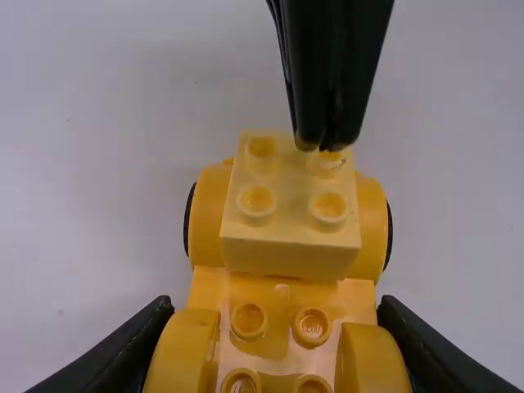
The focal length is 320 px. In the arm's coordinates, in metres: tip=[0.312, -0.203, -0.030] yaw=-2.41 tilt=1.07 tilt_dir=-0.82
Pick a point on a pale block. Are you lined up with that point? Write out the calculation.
Pale block: at (291, 256)
Going straight down, the gripper lands at: (270, 315)
Gap right in the picture: about 0.005 m
Gap up in the picture: about 0.006 m
Picture right, in the arm's axes = (cos(yaw), sin(yaw)) = (cos(-2.41), sin(-2.41)) = (-0.744, -0.668)
Picture up, in the arm's axes = (-sin(yaw), cos(yaw)) = (0.668, -0.744)
Move = gap right * picture right + gap up * picture up = 0.005 * (-0.744, -0.668) + 0.006 * (0.668, -0.744) = (0.000, -0.008) m
New position = tip + move = (0.312, -0.203) + (0.000, -0.008) = (0.312, -0.211) m
Length of the move = sqrt(0.000^2 + (-0.008)^2) = 0.008 m
Lined up (within 0.02 m)? 0.008 < 0.02, so yes
